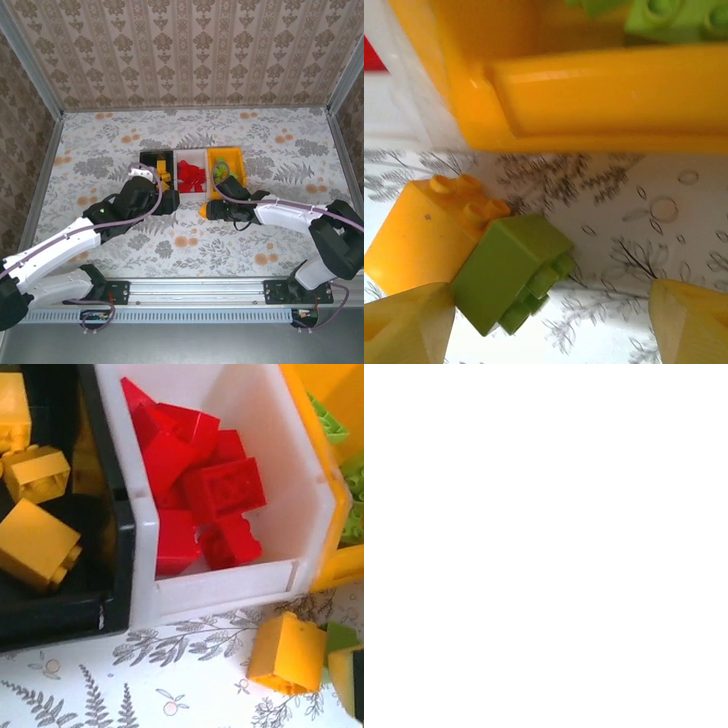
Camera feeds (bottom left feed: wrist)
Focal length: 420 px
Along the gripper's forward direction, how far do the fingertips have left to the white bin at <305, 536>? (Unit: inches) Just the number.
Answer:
6.4
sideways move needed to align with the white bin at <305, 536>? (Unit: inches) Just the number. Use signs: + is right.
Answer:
3.6
